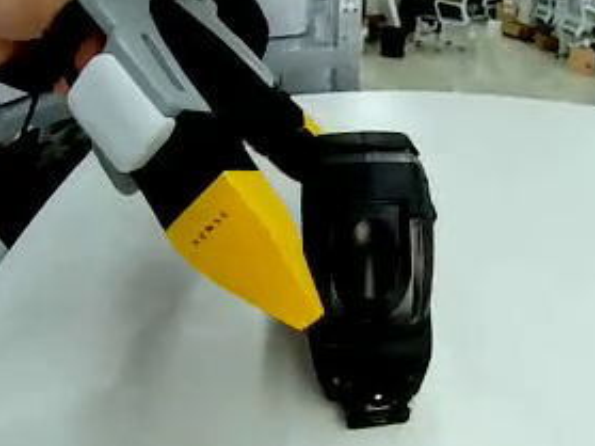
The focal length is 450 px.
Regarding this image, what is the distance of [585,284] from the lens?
204 mm

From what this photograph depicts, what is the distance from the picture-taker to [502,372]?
0.542ft

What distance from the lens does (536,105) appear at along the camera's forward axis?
45.8 cm

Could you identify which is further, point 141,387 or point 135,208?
point 135,208

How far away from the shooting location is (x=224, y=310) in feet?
0.700

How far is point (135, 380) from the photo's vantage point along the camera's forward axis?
18.1cm

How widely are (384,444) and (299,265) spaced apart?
76 millimetres

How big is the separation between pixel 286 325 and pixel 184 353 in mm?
49

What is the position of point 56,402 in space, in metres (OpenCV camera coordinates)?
(-0.114, 0.074, 0.173)

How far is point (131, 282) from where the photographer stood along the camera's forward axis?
0.239 meters

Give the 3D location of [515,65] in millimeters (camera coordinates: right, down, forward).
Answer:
(1836, -1471, 3507)

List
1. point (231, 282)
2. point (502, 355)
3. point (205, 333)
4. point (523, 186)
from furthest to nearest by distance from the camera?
point (523, 186) > point (205, 333) > point (502, 355) > point (231, 282)

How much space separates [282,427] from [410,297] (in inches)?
2.74

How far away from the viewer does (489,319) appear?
7.54 inches

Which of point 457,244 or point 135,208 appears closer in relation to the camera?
point 457,244

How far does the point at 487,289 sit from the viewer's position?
20.9 centimetres

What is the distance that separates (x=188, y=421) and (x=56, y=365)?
0.083m

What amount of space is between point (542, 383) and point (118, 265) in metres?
0.233

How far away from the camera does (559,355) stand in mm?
168

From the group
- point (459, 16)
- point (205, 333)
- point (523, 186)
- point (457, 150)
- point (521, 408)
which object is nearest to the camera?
point (521, 408)

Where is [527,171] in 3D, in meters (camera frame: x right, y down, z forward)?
(0.174, -0.044, 0.314)

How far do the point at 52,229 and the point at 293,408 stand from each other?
23.9cm

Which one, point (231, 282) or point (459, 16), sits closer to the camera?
point (231, 282)
